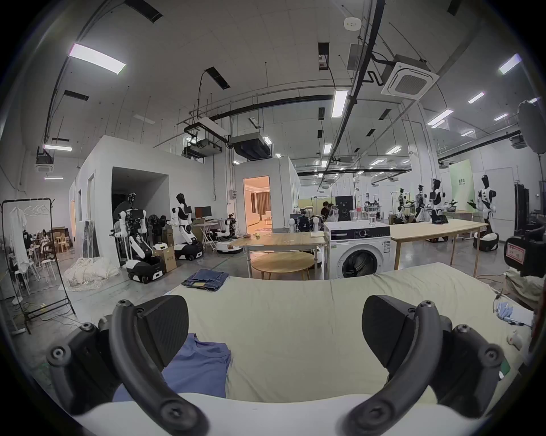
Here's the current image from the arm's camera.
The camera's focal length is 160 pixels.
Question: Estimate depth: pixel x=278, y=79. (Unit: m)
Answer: ~3.87 m

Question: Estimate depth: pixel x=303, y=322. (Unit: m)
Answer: ~0.59 m

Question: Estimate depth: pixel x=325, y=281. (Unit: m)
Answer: ~0.97 m

